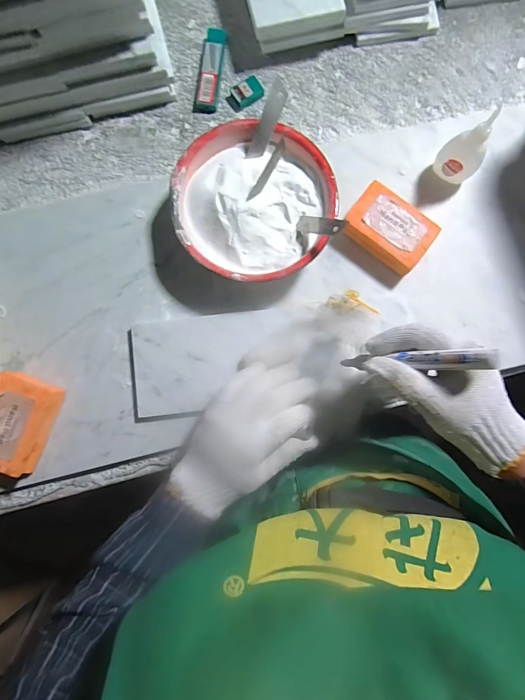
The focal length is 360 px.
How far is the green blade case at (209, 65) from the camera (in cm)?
43.3
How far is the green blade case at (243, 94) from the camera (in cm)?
43.2
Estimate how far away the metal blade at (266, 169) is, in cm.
35.7
